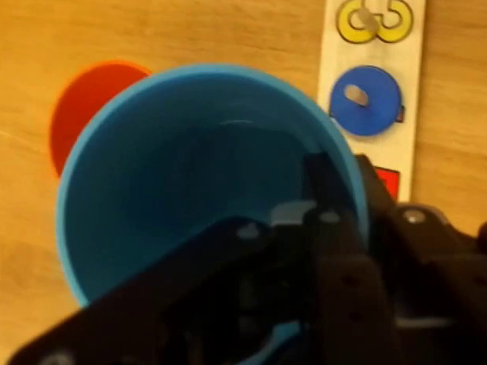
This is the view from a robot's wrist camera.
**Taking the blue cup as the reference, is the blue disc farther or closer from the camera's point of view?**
farther

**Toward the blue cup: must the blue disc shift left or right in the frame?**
left

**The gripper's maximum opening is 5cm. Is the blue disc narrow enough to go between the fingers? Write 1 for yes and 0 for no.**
1

